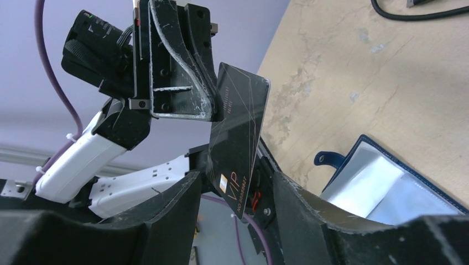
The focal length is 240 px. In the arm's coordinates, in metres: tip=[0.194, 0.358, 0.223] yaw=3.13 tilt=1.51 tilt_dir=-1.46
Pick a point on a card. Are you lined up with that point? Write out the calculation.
Card: pixel (243, 86)
Spot straight below the gripper: (235, 178)
Offset right in the image ~ 0.040 m
Offset up in the image ~ 0.036 m
Image right, in the arm's axes = (cos(yaw), sin(yaw)) = (cos(3.13), sin(3.13)) = (-1.000, 0.012)
Image up, in the arm's axes = (-sin(yaw), cos(yaw)) = (-0.012, -1.000)
Move = offset right * image right + offset up * image up = 0.040 * (-1.000, 0.012) + 0.036 * (-0.012, -1.000) = (-0.040, -0.036) m
New position = tip + move = (0.194, 0.358) + (-0.040, -0.036) = (0.154, 0.322) m
Length of the move = sqrt((-0.040)**2 + (-0.036)**2) = 0.054 m
Lined up (within 0.02 m)? 0.054 >= 0.02, so no
